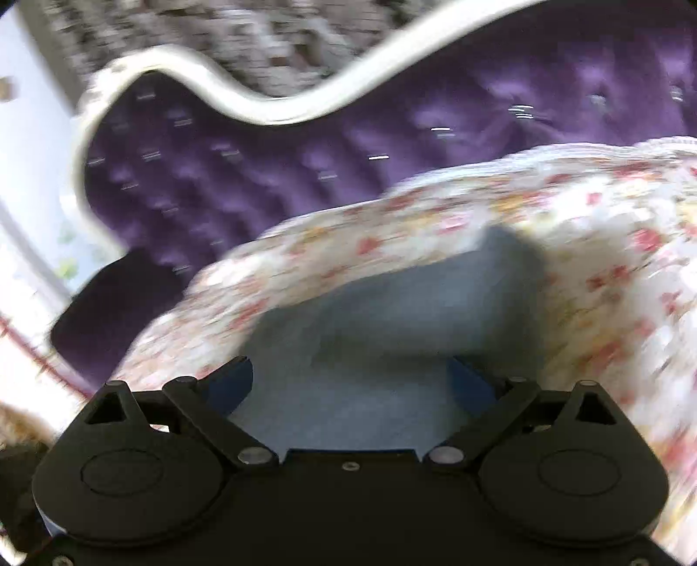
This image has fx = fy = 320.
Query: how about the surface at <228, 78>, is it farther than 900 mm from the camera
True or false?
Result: false
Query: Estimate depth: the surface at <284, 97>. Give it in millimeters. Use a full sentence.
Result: From the lens, the surface at <284, 97> is about 419 mm away.
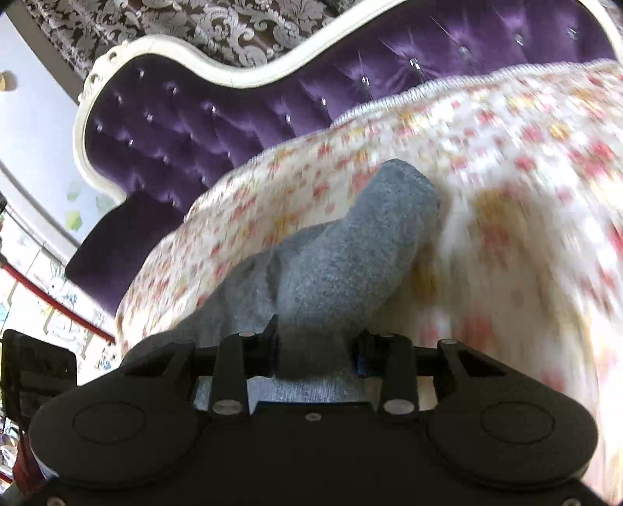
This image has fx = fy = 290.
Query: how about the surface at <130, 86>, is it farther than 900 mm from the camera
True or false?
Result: false
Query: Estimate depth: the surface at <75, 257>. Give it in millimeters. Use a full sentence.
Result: From the lens, the surface at <75, 257> is about 557 mm away.
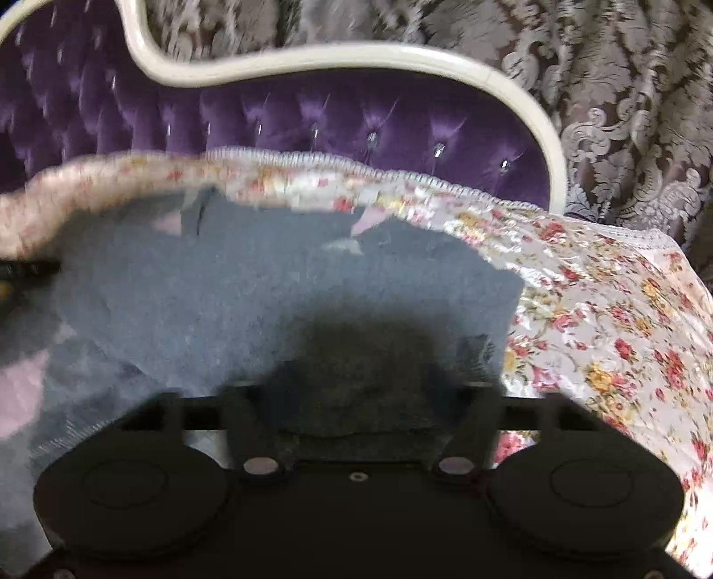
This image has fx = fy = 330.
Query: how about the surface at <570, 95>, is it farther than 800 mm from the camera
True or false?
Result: false
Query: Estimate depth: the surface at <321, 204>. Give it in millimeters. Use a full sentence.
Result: From the lens, the surface at <321, 204> is about 325 mm away.
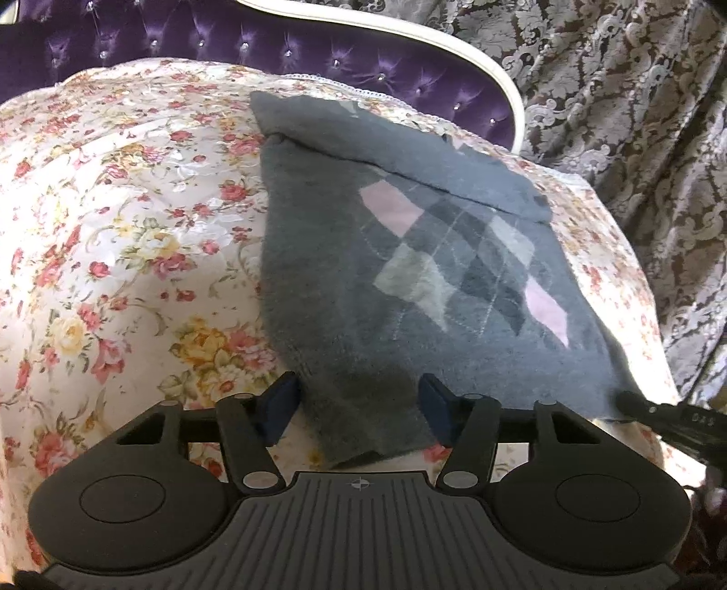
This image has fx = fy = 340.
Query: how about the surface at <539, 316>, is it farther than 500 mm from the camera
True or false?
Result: false
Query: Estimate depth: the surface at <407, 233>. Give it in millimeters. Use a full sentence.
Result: From the lens, the surface at <407, 233> is about 253 mm away.
